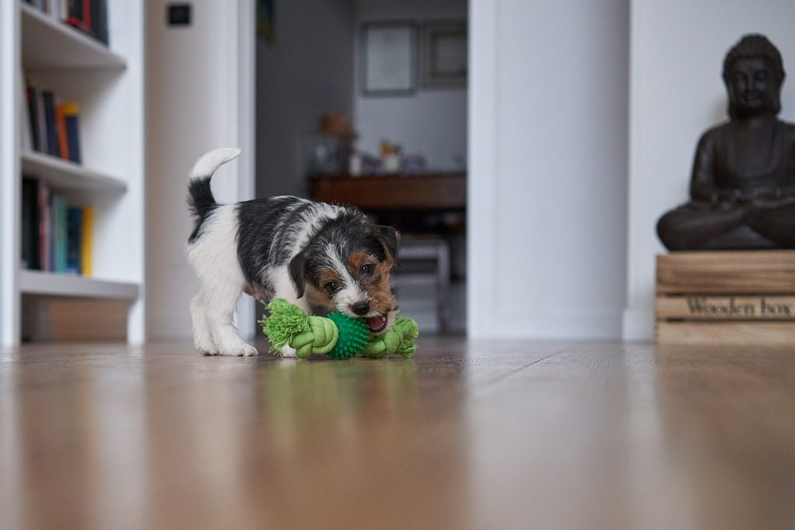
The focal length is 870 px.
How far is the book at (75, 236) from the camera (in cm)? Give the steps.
Edges: (74, 206), (74, 272)
Real size ≈ 26.7 cm
Size in pixels = 272 − 206 = 66 px
Depth = focal length × real size / size in pixels = 870 × 26.7 / 66 = 352.0 cm
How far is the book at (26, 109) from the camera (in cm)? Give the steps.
Edges: (23, 76), (30, 150)
Real size ≈ 27.9 cm
Size in pixels = √((30 − 23)² + (150 − 76)²) = 74 px
Depth = focal length × real size / size in pixels = 870 × 27.9 / 74 = 328.0 cm
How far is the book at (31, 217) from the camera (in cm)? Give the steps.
Edges: (29, 177), (31, 269)
Real size ≈ 34.8 cm
Size in pixels = √((31 − 29)² + (269 − 177)²) = 92 px
Depth = focal length × real size / size in pixels = 870 × 34.8 / 92 = 329.1 cm
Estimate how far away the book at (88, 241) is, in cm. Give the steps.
Edges: (88, 206), (86, 277)
Real size ≈ 29.2 cm
Size in pixels = √((88 − 86)² + (277 − 206)²) = 71 px
Depth = focal length × real size / size in pixels = 870 × 29.2 / 71 = 357.8 cm
